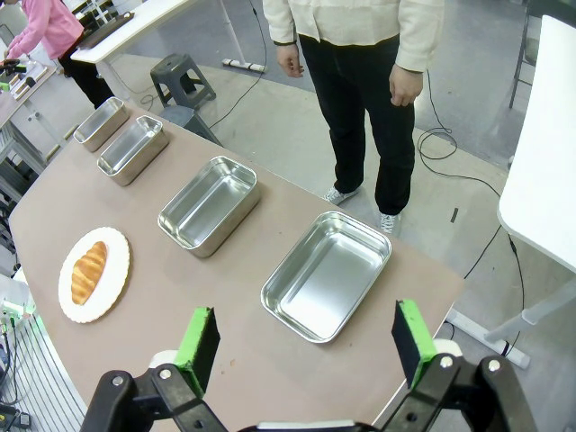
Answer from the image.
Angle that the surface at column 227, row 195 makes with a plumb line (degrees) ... 89
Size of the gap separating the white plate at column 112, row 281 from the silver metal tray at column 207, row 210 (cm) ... 9.8
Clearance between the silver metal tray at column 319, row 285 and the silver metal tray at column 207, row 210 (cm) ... 12.6
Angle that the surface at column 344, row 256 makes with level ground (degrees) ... 2
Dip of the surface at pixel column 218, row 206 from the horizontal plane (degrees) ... 0
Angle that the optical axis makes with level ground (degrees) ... 56
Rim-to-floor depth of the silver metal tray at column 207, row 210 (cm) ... 5.3
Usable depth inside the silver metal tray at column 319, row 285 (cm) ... 5.0
